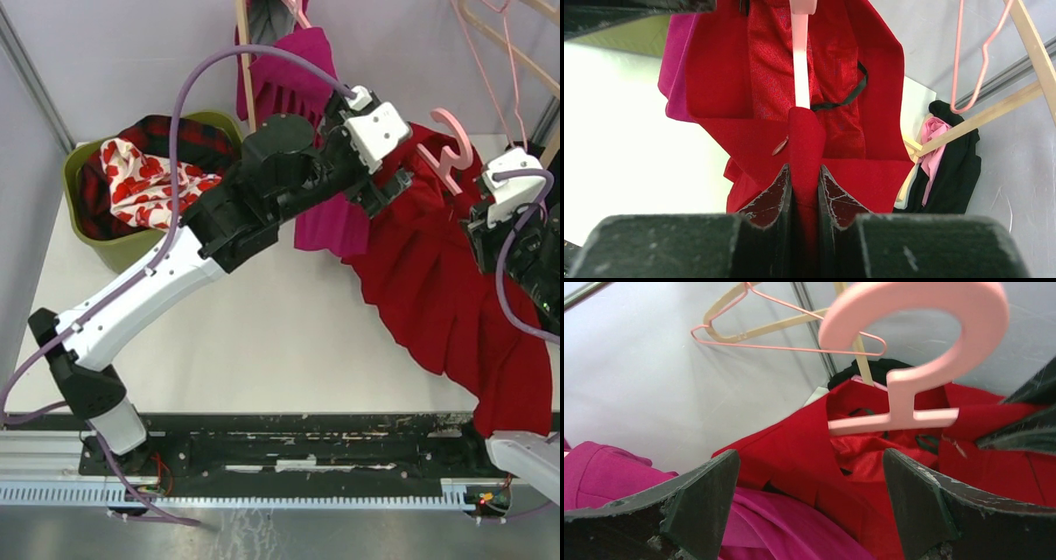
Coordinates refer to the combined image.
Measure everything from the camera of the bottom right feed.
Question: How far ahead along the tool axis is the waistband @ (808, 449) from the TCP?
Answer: 0.026 m

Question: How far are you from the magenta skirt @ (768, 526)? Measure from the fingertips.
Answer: 0.125 m

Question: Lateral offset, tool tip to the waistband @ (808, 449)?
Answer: 0.003 m to the left

